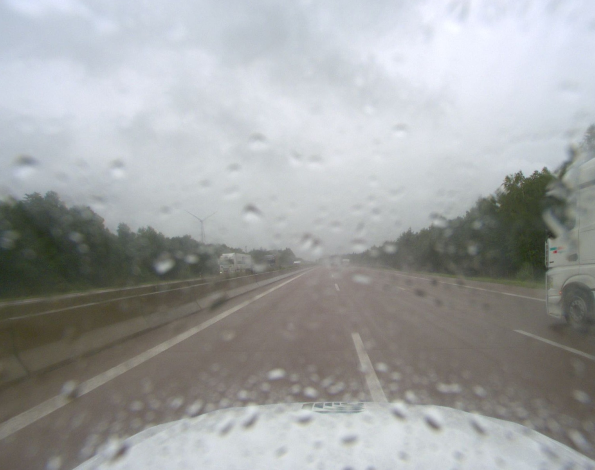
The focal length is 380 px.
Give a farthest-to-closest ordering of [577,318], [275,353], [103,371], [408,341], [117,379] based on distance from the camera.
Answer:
1. [577,318]
2. [408,341]
3. [275,353]
4. [103,371]
5. [117,379]

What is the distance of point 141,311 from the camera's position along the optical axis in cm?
884

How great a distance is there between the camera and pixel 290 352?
6332 millimetres

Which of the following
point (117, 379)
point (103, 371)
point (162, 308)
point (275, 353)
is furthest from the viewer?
point (162, 308)

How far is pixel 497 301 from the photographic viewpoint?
1267 centimetres

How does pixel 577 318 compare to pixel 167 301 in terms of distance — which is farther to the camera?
pixel 167 301

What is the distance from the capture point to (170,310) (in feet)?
33.8

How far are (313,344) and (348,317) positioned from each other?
3.41 m

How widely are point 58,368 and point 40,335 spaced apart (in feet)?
1.82

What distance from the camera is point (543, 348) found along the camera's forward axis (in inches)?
236

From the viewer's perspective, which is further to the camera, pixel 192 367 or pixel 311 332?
pixel 311 332

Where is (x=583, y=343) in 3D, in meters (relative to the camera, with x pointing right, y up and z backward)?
(5.05, -1.90, -6.22)

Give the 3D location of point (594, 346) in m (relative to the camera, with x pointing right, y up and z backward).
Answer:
(5.04, -1.87, -5.95)

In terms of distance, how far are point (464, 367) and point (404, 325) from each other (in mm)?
3711

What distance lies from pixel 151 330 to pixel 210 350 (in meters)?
2.68

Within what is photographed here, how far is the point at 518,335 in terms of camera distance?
705 cm

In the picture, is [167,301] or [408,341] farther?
[167,301]

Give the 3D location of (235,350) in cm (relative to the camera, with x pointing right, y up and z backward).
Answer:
(-106, -198, -657)

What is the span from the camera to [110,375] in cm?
535

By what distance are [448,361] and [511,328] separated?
11.8 ft

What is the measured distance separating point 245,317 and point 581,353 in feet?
25.3

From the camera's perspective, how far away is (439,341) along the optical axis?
6.63m

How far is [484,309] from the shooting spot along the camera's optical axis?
1109 cm
